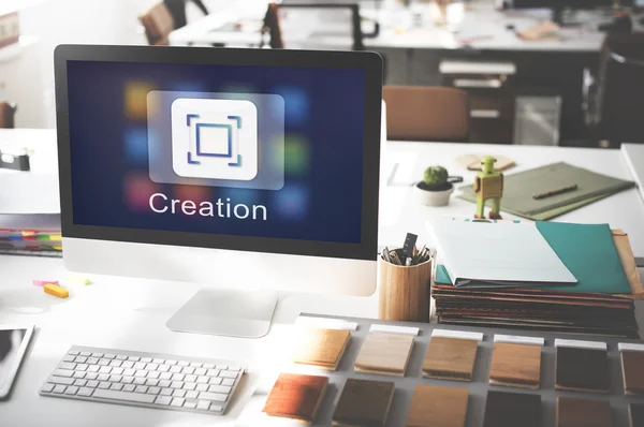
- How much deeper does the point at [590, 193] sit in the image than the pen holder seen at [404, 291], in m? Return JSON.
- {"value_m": 0.57}
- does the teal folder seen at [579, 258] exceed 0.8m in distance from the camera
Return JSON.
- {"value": true}
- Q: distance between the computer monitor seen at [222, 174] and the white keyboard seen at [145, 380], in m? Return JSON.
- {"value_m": 0.33}
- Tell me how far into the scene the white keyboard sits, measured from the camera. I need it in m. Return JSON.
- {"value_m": 1.81}
